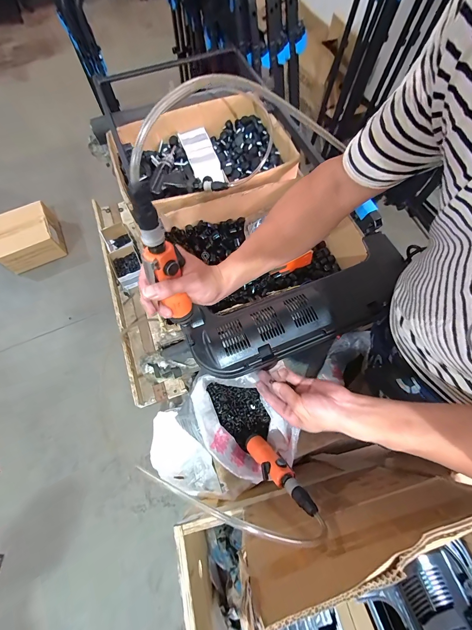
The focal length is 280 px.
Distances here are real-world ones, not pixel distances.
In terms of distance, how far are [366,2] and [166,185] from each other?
5.383 feet

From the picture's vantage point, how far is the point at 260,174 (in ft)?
2.50

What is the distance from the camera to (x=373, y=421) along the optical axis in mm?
371

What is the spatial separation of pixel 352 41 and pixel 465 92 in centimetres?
196.1

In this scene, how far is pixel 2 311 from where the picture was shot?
5.474 feet

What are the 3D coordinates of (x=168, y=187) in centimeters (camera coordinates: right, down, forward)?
(-18.2, -34.4, 74.8)

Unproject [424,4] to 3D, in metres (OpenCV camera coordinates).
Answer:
(1.015, -1.675, 1.496)

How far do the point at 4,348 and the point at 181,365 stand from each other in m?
1.60

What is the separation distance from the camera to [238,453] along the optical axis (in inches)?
22.98

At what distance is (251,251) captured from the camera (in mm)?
400

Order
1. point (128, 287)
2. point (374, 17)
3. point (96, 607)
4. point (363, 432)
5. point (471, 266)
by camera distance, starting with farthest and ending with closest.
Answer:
point (374, 17), point (96, 607), point (128, 287), point (363, 432), point (471, 266)

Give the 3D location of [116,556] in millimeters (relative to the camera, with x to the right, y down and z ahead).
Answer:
(-517, 1044, 1197)

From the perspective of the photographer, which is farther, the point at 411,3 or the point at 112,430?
the point at 411,3

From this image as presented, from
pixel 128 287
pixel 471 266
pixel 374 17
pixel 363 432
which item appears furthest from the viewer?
pixel 374 17

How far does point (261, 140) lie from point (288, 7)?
61.2cm

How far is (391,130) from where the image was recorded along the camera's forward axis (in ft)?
1.02

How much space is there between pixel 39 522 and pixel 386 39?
3.11m

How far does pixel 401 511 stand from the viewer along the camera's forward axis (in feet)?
1.29

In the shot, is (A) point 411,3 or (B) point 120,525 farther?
(A) point 411,3

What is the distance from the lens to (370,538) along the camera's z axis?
13.91 inches

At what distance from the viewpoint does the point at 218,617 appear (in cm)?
76.9

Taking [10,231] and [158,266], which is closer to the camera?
[158,266]

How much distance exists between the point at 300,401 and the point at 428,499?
0.24m
